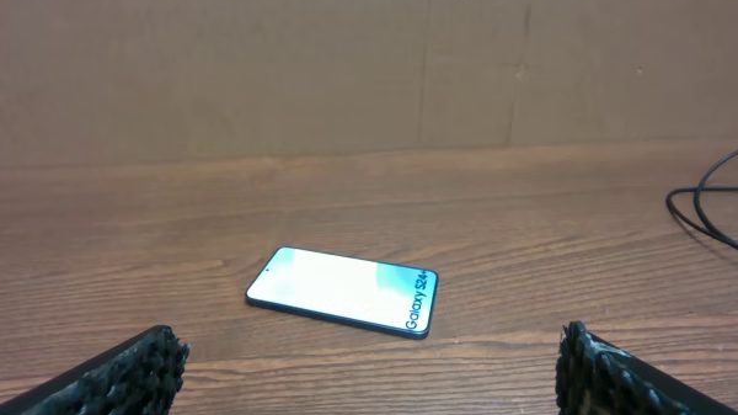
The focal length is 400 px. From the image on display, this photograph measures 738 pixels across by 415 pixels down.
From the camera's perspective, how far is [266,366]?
291 millimetres

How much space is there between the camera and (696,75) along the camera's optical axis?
620 mm

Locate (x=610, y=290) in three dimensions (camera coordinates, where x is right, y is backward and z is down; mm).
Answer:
(216, -351, 74)

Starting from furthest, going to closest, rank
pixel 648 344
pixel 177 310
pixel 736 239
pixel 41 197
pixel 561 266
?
pixel 41 197, pixel 736 239, pixel 561 266, pixel 177 310, pixel 648 344

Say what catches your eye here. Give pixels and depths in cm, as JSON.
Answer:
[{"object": "brown wall", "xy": [349, 70], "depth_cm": 57.0}, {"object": "phone", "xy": [343, 291], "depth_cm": 34.4}]

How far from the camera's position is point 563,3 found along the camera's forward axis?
55.0 cm

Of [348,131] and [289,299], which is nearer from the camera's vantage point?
[289,299]

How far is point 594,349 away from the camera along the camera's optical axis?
82 mm

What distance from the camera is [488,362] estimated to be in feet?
0.95

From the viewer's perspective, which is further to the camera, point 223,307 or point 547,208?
point 547,208

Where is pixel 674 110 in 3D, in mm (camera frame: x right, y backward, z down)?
(506, -646, -161)

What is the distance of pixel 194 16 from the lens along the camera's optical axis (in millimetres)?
517

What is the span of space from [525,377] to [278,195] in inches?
13.78

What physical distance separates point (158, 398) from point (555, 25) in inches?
25.43

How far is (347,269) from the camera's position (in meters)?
0.37

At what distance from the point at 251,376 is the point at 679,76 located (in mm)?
742

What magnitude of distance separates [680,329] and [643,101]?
1.518 feet

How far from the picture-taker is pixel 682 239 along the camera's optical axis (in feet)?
1.36
